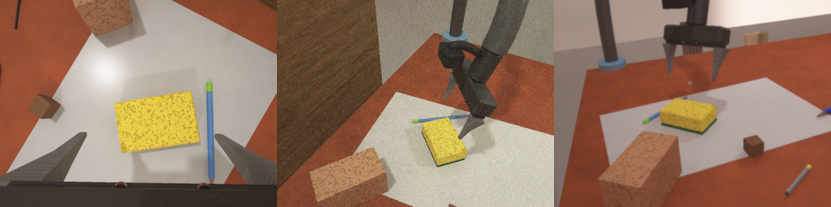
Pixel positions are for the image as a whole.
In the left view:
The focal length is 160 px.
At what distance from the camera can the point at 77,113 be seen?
0.242 m

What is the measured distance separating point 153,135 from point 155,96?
1.96 inches

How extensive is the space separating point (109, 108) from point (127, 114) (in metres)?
0.049

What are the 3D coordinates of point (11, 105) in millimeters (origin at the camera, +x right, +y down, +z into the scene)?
(-205, 3, 251)

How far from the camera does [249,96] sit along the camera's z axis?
0.227 meters

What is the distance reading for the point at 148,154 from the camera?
0.231 meters

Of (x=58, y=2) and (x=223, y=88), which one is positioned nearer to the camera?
(x=223, y=88)

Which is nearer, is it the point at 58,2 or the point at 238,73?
the point at 238,73

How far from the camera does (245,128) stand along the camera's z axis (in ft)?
0.737

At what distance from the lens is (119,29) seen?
0.245 m

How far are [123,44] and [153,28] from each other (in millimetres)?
54

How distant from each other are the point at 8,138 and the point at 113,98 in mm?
181

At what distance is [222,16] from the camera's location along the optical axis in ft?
0.780

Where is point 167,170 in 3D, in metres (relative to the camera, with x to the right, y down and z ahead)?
(0.042, 0.098, 0.228)

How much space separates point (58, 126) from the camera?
0.796ft

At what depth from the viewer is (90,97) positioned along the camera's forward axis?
0.242 metres
